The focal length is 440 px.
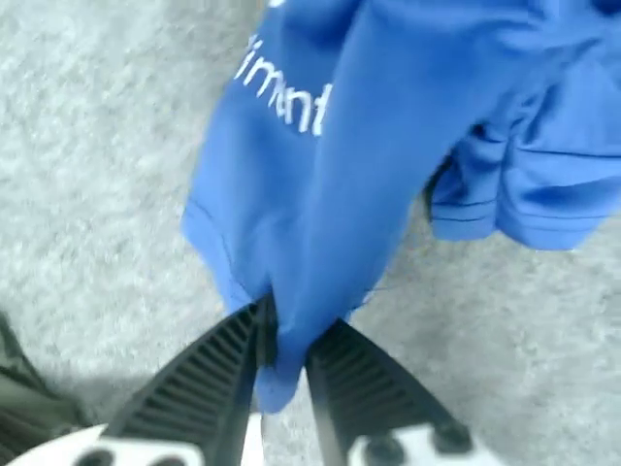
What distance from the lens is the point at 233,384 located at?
95 mm

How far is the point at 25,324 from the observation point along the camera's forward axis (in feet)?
0.789

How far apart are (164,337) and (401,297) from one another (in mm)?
127

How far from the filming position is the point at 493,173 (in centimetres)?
17.0

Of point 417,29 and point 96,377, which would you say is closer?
point 417,29

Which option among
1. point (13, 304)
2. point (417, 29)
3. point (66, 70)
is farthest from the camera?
point (13, 304)

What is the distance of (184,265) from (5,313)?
0.350 ft

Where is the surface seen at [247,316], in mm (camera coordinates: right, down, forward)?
(-17, 23, 120)

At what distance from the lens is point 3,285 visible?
0.237 meters

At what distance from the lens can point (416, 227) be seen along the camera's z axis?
0.700 feet

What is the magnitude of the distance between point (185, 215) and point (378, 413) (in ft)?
0.459

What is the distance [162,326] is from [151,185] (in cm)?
7.5

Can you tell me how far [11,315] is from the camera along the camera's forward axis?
24.0 centimetres

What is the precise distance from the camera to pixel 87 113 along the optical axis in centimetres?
21.6

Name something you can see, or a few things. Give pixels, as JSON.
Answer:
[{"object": "blue shirt", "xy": [388, 146]}]

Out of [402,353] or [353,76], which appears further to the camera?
[402,353]

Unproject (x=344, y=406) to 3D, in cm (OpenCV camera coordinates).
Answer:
(0.7, 3.5, 9.0)

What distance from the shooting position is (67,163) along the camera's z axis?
8.72 inches
